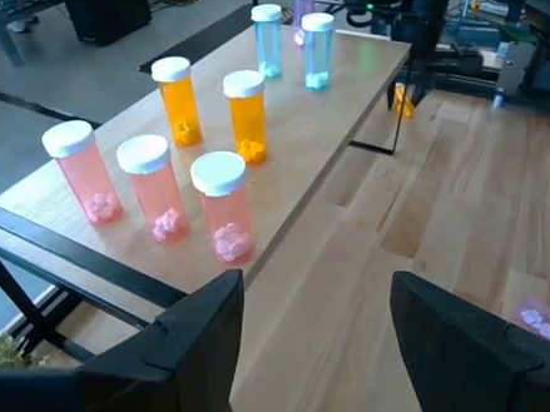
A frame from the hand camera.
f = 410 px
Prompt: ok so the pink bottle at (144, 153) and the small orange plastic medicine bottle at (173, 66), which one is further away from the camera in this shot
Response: small orange plastic medicine bottle

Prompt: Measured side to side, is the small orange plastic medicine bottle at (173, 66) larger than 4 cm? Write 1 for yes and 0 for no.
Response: 0

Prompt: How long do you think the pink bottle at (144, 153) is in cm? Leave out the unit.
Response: 6.6

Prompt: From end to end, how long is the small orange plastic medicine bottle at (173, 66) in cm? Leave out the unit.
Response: 6.6

